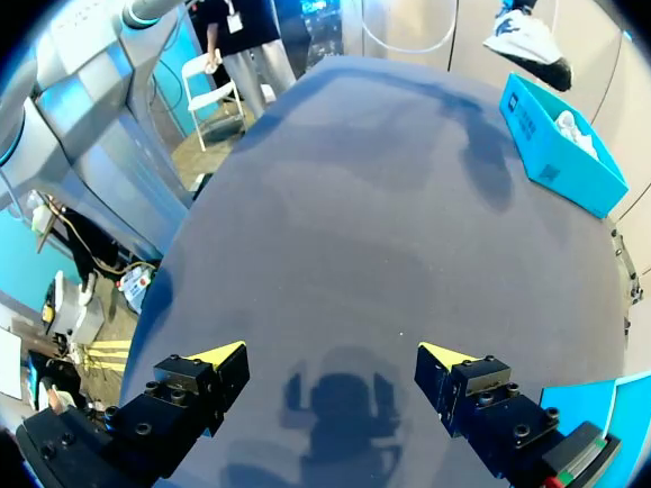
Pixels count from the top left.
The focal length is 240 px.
* **the surface at [204, 324] distance from viewpoint (inches):** 11
* **camera depth of the surface at [408, 152] (inches):** 16
* **distance from the surface at [448, 186] to the surface at [193, 102] (inches):** 83
* **the surface at [448, 186] distance to camera (inches):** 14
